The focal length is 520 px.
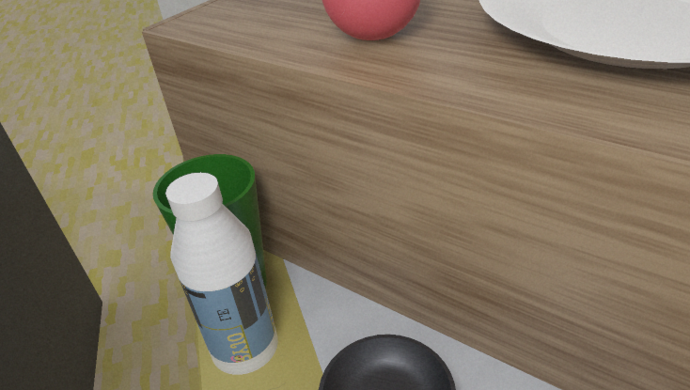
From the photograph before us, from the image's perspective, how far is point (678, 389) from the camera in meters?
0.30

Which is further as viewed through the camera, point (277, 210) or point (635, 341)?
point (277, 210)

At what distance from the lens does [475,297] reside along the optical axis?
353 millimetres

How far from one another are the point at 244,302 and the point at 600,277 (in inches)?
8.54

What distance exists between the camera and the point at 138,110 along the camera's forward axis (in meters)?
2.06

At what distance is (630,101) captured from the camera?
269 millimetres

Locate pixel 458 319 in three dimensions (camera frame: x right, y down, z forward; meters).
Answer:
(0.082, 0.090, 0.377)

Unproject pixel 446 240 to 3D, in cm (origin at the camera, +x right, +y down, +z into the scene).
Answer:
(6.6, 2.9, 33.8)

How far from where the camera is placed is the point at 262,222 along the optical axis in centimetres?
46.1

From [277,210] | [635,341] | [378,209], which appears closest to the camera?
[635,341]

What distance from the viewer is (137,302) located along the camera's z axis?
1277 millimetres

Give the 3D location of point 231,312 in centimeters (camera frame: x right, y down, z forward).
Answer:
(-7.4, 7.7, 34.6)

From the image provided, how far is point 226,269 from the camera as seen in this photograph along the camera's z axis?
1.062ft

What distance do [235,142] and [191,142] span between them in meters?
0.06

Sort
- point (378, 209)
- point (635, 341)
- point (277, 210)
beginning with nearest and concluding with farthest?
point (635, 341)
point (378, 209)
point (277, 210)

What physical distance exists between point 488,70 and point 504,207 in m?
0.08

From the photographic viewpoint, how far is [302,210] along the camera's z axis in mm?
415

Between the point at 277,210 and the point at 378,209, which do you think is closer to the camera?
the point at 378,209

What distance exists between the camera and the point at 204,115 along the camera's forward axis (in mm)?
420

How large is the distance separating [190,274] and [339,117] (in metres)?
0.13

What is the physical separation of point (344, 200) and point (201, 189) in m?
0.11

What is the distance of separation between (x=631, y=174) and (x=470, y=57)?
12.6 cm
